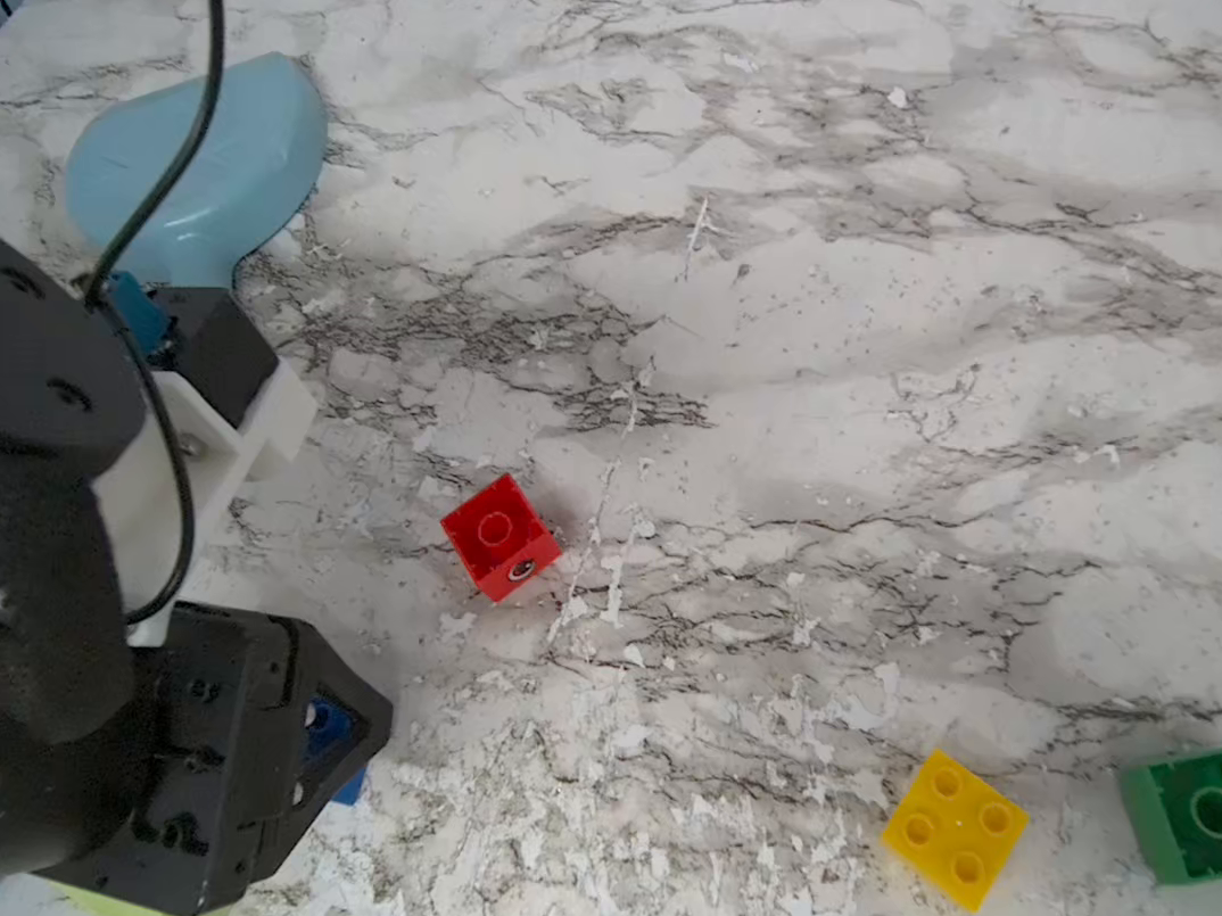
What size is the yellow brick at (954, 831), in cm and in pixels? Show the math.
Actual span: about 3.3 cm
Edges: (921, 878), (988, 785)
Span in pixels = sqrt((988 - 921)^2 + (878 - 785)^2) = 115 px
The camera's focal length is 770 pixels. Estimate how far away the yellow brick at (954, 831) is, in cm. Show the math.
Depth = focal length * actual span / span in pixels = 770 * 3.3 / 115 = 22.1 cm
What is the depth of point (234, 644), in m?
0.189
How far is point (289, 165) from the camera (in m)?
0.383
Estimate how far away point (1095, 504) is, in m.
0.279
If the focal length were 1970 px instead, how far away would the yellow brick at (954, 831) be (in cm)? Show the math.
Depth = focal length * actual span / span in pixels = 1970 * 3.3 / 115 = 56.5 cm
